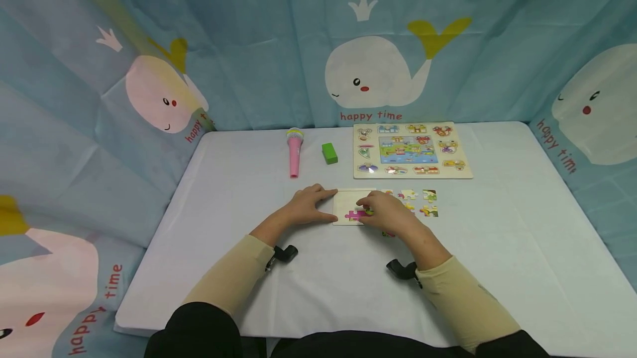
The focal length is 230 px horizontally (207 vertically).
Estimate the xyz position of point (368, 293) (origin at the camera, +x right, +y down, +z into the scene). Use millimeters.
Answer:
(86, 249, 454)

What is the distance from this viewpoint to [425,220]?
53.8 centimetres

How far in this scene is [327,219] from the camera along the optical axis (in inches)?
21.35

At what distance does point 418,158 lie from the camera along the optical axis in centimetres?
63.6

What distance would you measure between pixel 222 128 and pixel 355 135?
1.455 ft

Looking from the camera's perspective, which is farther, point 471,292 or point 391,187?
point 391,187

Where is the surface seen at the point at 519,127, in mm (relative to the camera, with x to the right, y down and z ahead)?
(564, -167, 671)

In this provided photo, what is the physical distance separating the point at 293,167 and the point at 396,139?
315mm

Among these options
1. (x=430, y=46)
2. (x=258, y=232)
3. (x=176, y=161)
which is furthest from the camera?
(x=176, y=161)

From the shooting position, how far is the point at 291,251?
0.502 meters

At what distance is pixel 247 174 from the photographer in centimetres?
66.8

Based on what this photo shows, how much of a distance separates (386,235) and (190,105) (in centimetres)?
71.0

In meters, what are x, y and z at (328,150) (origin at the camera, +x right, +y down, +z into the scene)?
(0.010, -0.088, 0.650)

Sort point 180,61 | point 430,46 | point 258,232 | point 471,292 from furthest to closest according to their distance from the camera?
point 180,61 → point 430,46 → point 258,232 → point 471,292

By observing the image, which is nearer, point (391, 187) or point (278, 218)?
point (278, 218)

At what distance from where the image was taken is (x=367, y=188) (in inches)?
23.65

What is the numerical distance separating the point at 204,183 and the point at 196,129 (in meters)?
0.217

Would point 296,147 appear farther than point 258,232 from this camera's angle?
Yes

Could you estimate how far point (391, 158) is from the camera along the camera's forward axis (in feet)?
2.104

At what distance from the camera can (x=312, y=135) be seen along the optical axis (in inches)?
28.19

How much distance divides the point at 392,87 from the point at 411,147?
0.190m

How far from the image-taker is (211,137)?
768 mm

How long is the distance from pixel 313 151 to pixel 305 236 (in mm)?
283
